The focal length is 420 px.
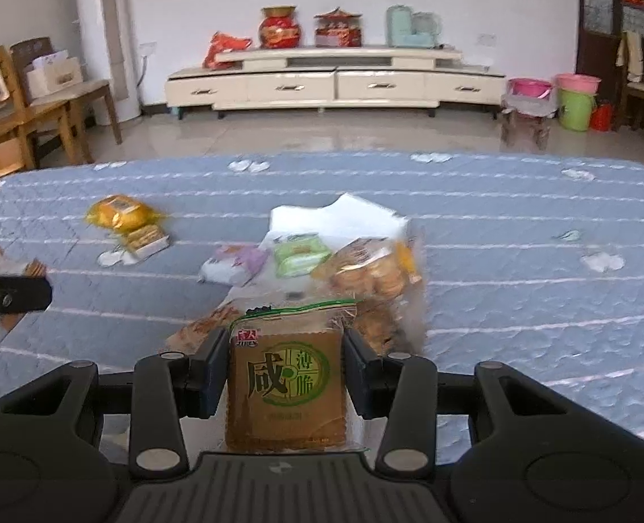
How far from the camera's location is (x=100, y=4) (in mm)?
2145

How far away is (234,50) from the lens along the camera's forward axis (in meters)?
2.542

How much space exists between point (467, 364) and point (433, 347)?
0.032 m

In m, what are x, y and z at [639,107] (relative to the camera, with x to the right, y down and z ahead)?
(2.357, -1.082, 2.318)

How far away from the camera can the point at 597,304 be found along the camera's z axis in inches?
13.88

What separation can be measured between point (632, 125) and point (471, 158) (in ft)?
9.430

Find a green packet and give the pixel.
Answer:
(300,256)

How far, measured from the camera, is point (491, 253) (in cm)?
43.1

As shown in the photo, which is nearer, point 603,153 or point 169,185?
point 169,185

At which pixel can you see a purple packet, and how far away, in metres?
[234, 265], 0.409 metres

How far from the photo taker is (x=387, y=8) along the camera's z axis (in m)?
2.388

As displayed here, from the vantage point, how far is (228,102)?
2609mm

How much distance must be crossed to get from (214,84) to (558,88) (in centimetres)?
232.6

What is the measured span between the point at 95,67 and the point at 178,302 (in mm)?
2809

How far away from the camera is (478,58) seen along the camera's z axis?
2520 millimetres

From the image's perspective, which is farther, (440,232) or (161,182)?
(161,182)

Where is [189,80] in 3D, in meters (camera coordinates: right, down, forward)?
(-0.871, -1.204, 2.556)

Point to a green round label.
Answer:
(285, 393)

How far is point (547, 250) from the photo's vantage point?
433 millimetres

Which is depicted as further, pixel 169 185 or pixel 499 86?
pixel 499 86
